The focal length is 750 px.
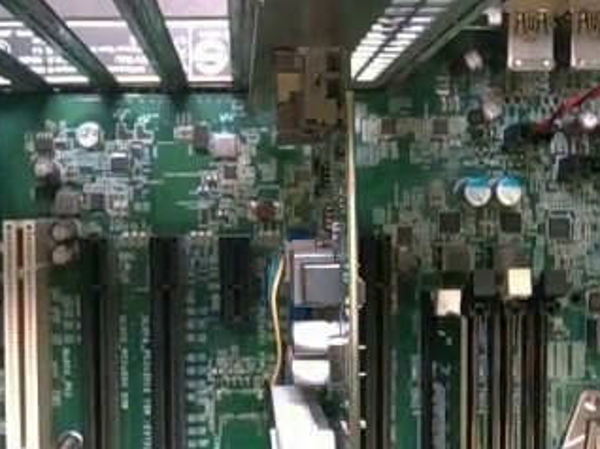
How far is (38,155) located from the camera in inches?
8.57

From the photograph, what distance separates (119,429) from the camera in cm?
22.0

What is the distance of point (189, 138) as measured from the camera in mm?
222

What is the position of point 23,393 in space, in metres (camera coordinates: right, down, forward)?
(-0.079, 0.048, 0.207)

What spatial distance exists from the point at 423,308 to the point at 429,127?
55mm

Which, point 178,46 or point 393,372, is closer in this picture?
point 178,46

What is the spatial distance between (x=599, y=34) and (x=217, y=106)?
110 millimetres

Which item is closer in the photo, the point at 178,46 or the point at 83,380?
the point at 178,46

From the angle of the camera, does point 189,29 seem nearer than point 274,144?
Yes

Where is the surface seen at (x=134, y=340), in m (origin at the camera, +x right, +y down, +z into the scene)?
(-0.050, 0.035, 0.220)

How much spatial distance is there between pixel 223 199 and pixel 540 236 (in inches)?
3.81

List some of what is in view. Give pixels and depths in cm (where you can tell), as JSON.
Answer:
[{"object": "gpu", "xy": [310, 340]}, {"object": "motherboard", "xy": [195, 149], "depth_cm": 22.1}]

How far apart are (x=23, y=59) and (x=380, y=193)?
0.355ft

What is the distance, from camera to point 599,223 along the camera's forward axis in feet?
0.76

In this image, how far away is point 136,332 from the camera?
220 millimetres

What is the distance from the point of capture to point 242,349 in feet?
0.73

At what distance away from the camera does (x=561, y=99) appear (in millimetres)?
230

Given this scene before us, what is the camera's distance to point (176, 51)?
17.5 centimetres
